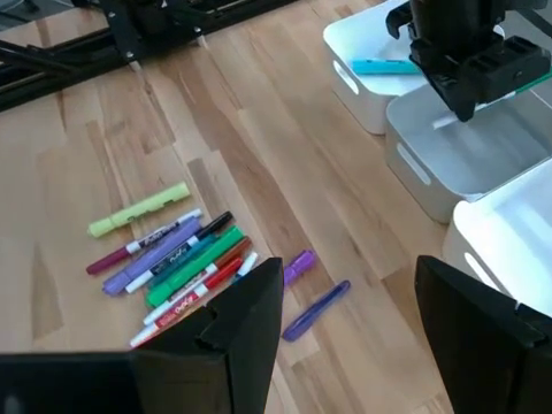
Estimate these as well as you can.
[request] What distance separates the point at (207, 71) from the camera? Roughly is fine.
[reply] 567 mm
[request] From the camera, how far is the point at (31, 275)? Roughly is fine.
[reply] 447 mm
[request] Say which is nearer to the lens: the point at (458, 29) or the point at (420, 167).
[reply] the point at (458, 29)
[request] Is the point at (501, 90) further back in the scene than the point at (538, 329)? (Y/N)
[reply] Y
[request] distance from camera to the point at (137, 300)? Roughly is fine.
[reply] 415 mm
[request] Measure the straight-line distance from the point at (420, 167) to the point at (458, 29). Roughly is fine.
[reply] 133 mm
